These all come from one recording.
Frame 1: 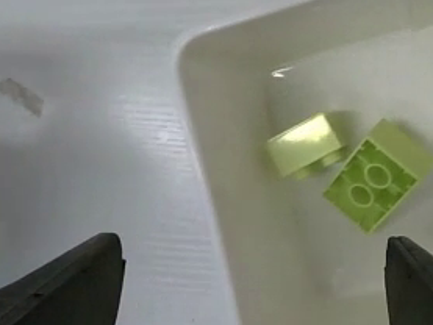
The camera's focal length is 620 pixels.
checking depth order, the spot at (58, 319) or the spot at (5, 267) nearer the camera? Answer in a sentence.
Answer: Comparing the spot at (58, 319) with the spot at (5, 267), the nearer to the camera is the spot at (58, 319).
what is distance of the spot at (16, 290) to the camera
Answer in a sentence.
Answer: Looking through the camera, the spot at (16, 290) is about 109mm away.
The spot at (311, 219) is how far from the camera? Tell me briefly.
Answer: The spot at (311, 219) is at a depth of 312mm.
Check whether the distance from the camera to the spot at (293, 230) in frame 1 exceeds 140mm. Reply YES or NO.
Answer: YES
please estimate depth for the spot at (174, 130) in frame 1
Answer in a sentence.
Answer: The spot at (174, 130) in frame 1 appears at a camera distance of 335mm.
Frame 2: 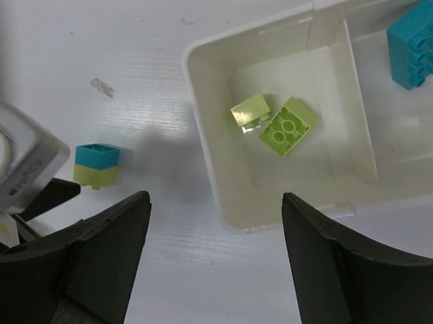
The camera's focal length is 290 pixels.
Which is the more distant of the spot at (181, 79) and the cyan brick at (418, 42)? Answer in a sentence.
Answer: Depth comparison of the spot at (181, 79) and the cyan brick at (418, 42): the farther is the spot at (181, 79).
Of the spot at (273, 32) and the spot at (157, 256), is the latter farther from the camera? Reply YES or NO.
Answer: YES
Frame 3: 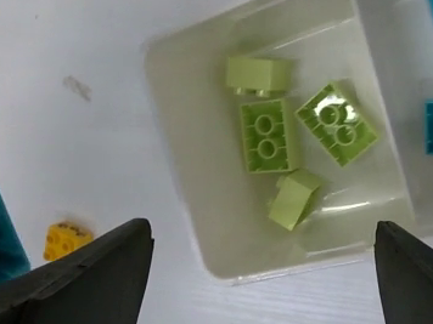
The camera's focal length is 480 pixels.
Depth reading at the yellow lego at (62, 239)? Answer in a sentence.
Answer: In camera coordinates, the yellow lego at (62, 239) has a depth of 414mm.
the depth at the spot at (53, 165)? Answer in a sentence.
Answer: In camera coordinates, the spot at (53, 165) has a depth of 430mm.
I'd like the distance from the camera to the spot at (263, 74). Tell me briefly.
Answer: From the lens, the spot at (263, 74) is about 303mm away.
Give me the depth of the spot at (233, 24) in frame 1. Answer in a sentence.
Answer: Measured from the camera, the spot at (233, 24) in frame 1 is 230mm away.
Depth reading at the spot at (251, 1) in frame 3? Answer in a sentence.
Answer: The distance between the lens and the spot at (251, 1) in frame 3 is 238mm.
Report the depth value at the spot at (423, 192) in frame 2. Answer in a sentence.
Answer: The depth at the spot at (423, 192) in frame 2 is 186mm.
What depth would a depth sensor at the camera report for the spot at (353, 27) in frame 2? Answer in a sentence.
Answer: The depth at the spot at (353, 27) in frame 2 is 226mm.
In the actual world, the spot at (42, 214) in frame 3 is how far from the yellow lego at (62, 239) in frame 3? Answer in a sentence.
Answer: The real-world distance between the spot at (42, 214) in frame 3 and the yellow lego at (62, 239) in frame 3 is approximately 44mm.
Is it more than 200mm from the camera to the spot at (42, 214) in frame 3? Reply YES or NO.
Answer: YES
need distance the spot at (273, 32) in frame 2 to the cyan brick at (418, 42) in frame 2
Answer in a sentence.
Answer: Between the spot at (273, 32) in frame 2 and the cyan brick at (418, 42) in frame 2, the distance is 99mm.
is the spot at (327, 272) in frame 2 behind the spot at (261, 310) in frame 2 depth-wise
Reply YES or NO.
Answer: NO
